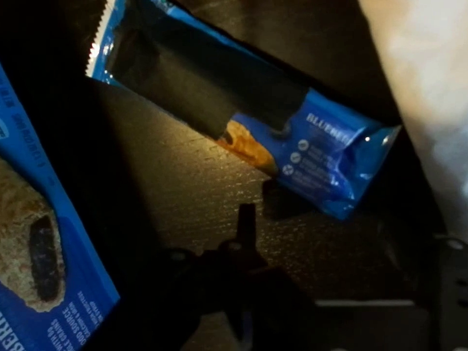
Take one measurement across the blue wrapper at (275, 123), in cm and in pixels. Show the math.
Actual size ≈ 13.0 cm
Edges: (99, 27), (373, 176)
Apparent size = √((373 − 99)² + (176 − 27)²) = 312 px
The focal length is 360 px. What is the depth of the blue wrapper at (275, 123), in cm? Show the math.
Depth = focal length × actual size ÷ apparent size = 360 × 13.0 ÷ 312 = 15.0 cm
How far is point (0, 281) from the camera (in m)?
0.166
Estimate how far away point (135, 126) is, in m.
0.184
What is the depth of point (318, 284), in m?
0.196
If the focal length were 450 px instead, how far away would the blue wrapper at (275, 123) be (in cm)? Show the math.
Depth = focal length × actual size ÷ apparent size = 450 × 13.0 ÷ 312 = 18.8 cm
